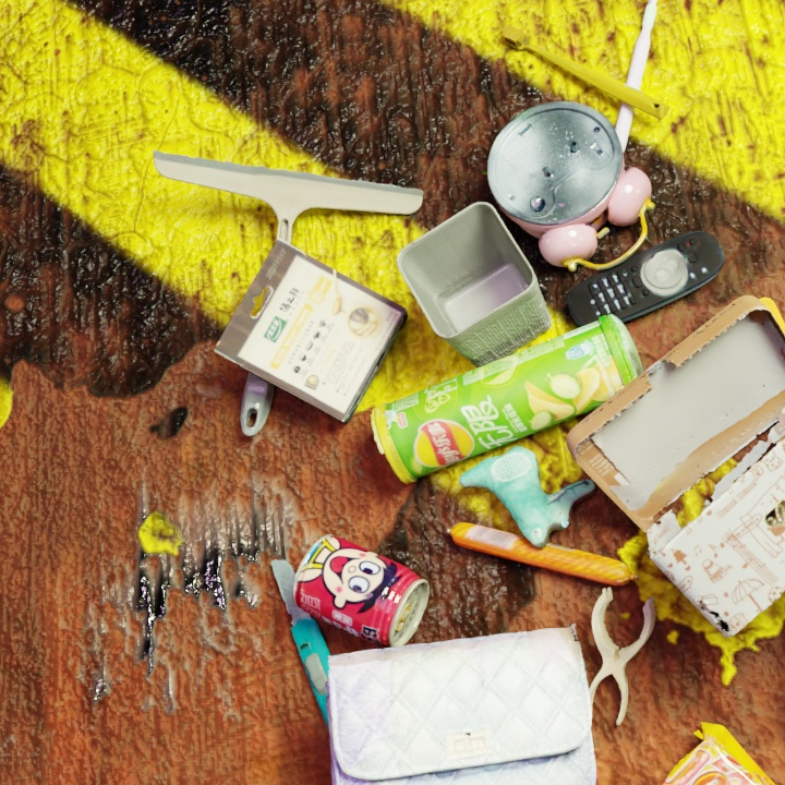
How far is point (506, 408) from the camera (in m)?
0.79
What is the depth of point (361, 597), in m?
0.78
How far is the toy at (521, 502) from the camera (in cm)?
81.9
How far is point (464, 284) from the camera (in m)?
0.79
